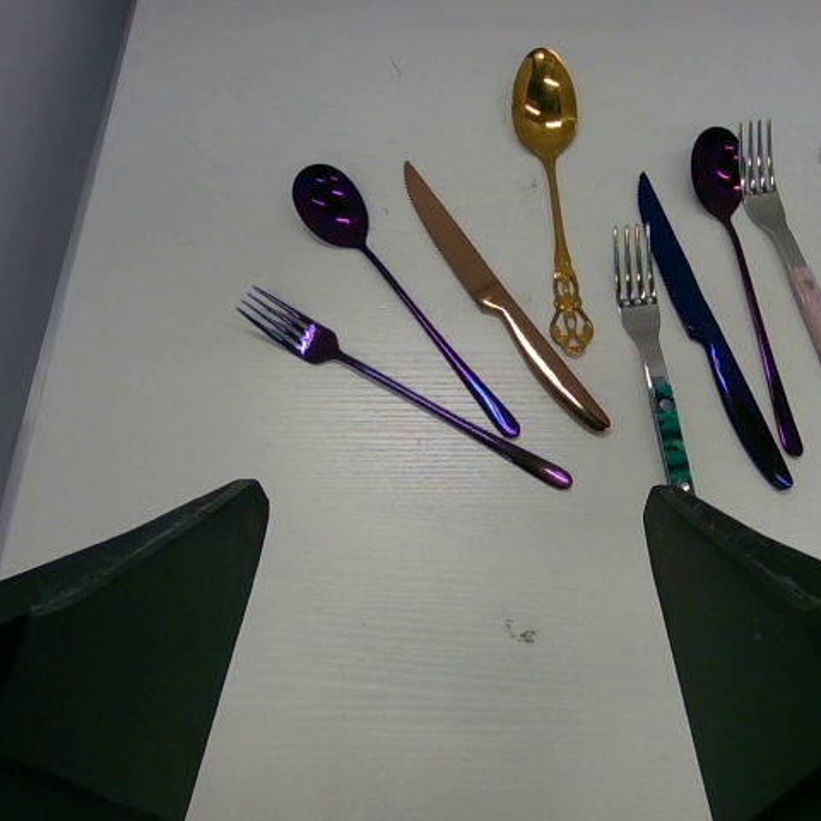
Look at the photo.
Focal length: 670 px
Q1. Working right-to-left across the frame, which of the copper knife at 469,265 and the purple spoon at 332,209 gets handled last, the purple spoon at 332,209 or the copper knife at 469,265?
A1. The purple spoon.

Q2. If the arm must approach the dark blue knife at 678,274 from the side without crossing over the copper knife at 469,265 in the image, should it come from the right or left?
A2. Right.

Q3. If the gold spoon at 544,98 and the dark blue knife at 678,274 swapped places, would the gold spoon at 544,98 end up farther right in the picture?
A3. Yes.

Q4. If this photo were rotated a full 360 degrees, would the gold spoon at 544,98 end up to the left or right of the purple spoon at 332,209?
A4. Right.

